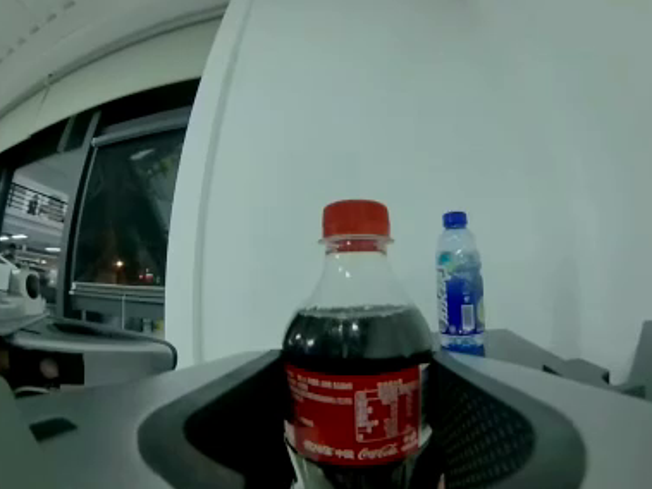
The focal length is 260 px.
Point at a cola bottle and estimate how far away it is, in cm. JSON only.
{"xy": [356, 345], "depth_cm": 7.8}
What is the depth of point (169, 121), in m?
0.99
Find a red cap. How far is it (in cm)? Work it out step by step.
Position in the image: (346, 217)
Endpoints: (324, 219), (387, 219)
Apparent size = 387 - 324 = 63 px
Real size ≈ 2.5 cm
Distance = focal length × real size / apparent size = 260 × 2.5 / 63 = 10.3 cm
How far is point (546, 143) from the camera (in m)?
0.58
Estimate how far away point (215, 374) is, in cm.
6.5
